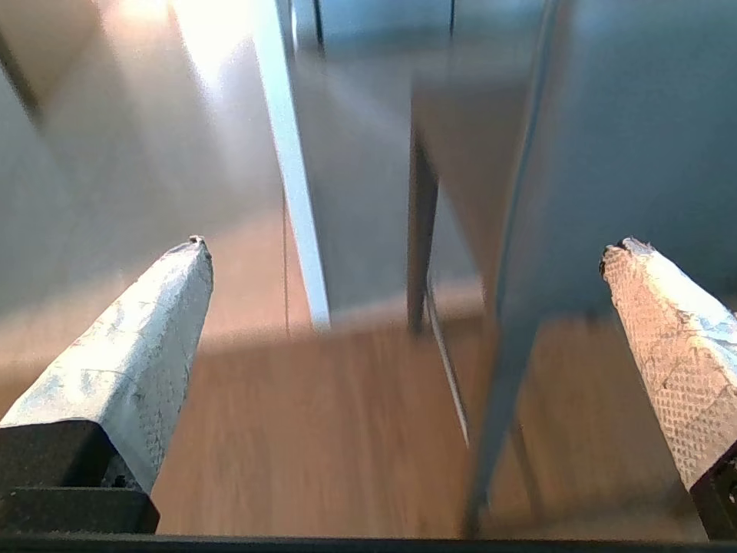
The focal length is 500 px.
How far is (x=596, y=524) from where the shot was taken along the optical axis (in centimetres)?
79.8

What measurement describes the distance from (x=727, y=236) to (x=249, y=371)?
2.870 ft

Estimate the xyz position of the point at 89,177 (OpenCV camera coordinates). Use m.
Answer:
(-0.906, -0.322, 1.608)

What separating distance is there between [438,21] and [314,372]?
1.922 m

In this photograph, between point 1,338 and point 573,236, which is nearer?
point 573,236

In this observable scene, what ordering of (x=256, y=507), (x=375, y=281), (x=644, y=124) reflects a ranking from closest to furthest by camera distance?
(x=644, y=124), (x=256, y=507), (x=375, y=281)

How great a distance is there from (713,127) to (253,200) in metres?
1.303

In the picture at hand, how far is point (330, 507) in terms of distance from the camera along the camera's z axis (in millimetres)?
836

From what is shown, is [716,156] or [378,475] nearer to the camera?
[716,156]

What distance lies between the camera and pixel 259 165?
160.9cm

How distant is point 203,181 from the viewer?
5.114ft

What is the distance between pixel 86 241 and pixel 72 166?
1.485 ft

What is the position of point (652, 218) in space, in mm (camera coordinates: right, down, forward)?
(196, -40, 344)

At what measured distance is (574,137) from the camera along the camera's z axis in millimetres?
293

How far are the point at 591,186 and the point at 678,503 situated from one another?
0.745 metres

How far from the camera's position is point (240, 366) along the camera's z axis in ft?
3.435

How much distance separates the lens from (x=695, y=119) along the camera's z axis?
0.954 ft

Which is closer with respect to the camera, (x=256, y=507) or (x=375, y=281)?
(x=256, y=507)

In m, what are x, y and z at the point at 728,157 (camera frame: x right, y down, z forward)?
(0.226, -0.074, 0.313)

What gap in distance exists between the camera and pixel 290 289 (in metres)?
1.204

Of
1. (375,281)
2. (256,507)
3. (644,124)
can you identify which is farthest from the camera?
(375,281)

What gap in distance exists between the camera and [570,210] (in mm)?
331

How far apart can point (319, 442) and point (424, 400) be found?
21.7cm
